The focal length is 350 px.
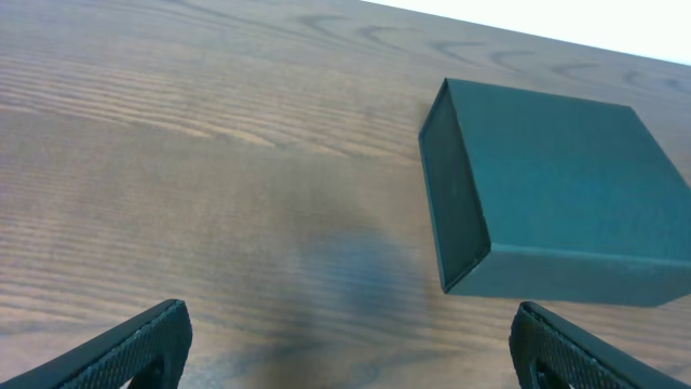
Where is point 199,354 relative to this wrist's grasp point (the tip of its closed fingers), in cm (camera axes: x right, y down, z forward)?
(-9.9, 7.3, 13.8)

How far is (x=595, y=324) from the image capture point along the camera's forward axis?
11.72 inches

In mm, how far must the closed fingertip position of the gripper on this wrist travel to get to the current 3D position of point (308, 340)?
173

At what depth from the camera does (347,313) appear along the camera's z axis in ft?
0.88

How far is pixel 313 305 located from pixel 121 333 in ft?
0.67

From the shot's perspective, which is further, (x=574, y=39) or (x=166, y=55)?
(x=574, y=39)

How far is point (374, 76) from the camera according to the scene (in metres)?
0.45

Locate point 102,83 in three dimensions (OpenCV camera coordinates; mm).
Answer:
(-256, -116, 361)

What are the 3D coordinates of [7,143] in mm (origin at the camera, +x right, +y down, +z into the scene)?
(-296, -45, 301)

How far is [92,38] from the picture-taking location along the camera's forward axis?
40.0 centimetres

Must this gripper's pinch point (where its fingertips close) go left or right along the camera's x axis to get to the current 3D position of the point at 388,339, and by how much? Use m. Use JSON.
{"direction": "right", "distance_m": 0.031}

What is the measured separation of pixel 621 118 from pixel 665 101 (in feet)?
1.06

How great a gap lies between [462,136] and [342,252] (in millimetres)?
136

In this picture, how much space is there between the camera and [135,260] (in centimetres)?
26.1

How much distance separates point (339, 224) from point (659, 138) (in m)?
0.48

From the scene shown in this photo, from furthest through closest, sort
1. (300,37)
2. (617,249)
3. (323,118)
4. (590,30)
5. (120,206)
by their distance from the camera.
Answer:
(590,30) → (300,37) → (323,118) → (120,206) → (617,249)

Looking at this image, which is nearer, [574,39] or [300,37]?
[300,37]

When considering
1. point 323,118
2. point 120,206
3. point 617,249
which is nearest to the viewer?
point 617,249

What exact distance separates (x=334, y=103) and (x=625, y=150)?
289 millimetres

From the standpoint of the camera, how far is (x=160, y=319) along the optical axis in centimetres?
8.2

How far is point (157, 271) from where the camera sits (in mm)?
260

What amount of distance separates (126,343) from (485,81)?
1.701 ft

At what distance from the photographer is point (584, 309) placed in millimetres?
304

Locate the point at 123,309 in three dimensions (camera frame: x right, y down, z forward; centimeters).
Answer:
(-15.6, 7.9, 24.1)

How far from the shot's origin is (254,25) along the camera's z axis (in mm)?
472

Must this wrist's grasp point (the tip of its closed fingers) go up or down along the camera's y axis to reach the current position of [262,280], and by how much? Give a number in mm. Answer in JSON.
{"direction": "down", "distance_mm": 32}

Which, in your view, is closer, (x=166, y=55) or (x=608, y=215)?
(x=608, y=215)
